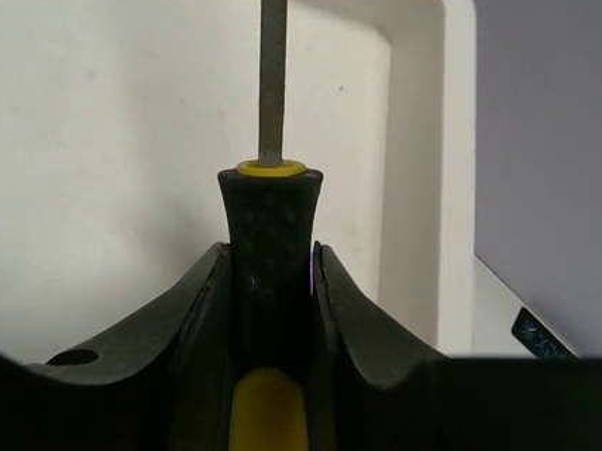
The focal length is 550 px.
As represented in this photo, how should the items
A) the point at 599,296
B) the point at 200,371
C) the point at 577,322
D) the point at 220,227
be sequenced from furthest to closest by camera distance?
the point at 577,322, the point at 599,296, the point at 220,227, the point at 200,371

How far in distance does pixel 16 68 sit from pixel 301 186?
114 millimetres

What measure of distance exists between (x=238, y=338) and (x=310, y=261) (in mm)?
25

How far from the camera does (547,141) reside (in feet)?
1.278

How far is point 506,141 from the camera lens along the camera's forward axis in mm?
412

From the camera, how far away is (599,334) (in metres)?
0.545

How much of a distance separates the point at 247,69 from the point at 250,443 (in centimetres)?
13.7

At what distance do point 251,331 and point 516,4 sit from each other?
281 mm

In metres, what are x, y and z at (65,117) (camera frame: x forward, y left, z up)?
(0.181, 0.078, 0.036)

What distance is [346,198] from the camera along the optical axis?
0.732ft

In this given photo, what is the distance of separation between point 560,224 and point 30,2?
413 millimetres

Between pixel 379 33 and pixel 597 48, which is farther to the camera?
pixel 597 48

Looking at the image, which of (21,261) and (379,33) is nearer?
(21,261)

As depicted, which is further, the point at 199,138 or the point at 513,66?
the point at 513,66

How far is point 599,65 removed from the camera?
0.320 m

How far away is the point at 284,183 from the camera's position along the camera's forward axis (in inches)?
4.95

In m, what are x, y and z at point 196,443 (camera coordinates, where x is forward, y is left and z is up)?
(0.095, 0.018, -0.037)

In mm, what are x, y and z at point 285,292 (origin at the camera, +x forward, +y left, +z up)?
(131, 4, -16)

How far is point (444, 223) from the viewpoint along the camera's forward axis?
197 millimetres

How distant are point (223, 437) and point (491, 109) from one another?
13.21 inches

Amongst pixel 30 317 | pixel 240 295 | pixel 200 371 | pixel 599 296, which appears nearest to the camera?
pixel 200 371

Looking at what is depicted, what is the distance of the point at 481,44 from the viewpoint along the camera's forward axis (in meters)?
0.355

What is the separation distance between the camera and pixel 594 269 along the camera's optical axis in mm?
472
